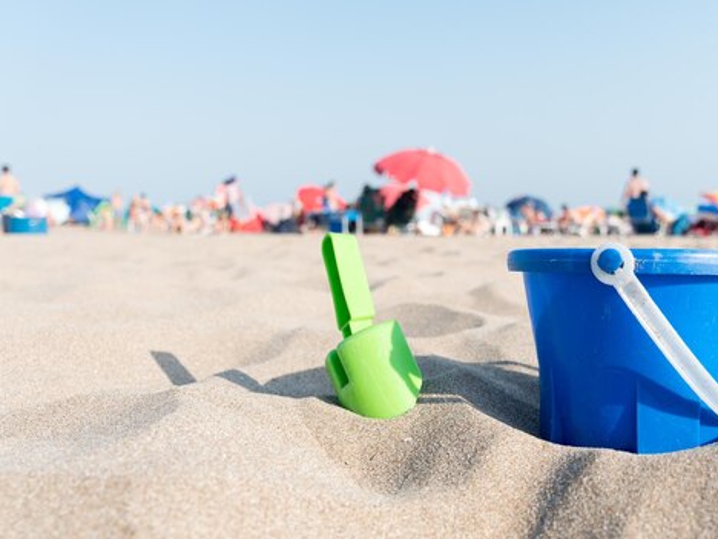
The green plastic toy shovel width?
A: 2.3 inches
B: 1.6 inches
A
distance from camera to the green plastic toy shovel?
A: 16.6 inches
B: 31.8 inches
B
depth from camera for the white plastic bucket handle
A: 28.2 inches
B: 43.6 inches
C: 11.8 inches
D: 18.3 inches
A
